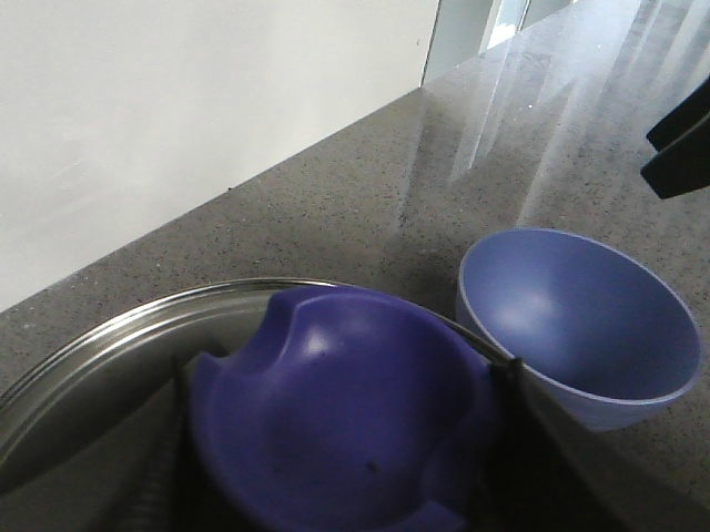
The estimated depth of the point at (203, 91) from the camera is 16.1 inches.
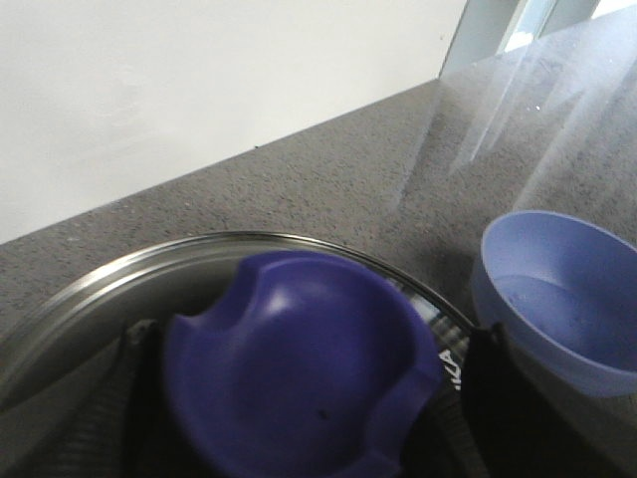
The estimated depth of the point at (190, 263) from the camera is 7.6 inches.
